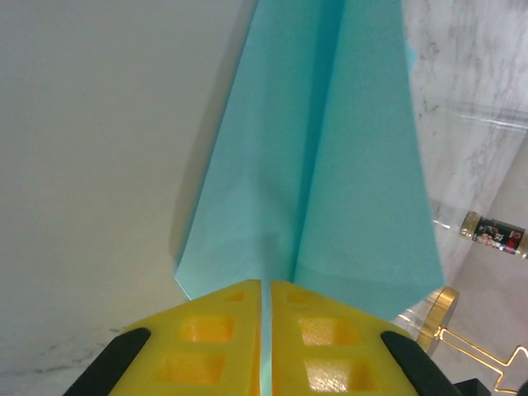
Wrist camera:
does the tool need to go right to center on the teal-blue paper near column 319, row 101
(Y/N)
Y
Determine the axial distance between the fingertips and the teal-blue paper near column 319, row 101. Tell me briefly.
4.3 cm in the pointing direction.
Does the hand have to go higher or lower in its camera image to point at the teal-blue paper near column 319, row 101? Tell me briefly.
Shift up, then it points at the teal-blue paper near column 319, row 101.
